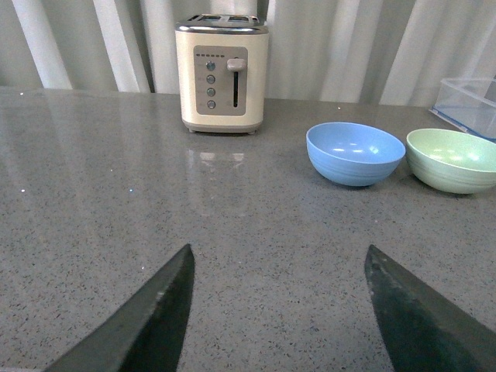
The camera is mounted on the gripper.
### How should the TCP move, along its own three axes, to reach the cream toaster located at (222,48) in inches?
1.8 inches to the left, 0.9 inches up, 17.4 inches forward

### If you want to line up with the blue bowl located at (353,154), is it a left or a right move?
Right

### What is the remaining forward travel for the fingers to reach the blue bowl in inches?
14.5 inches

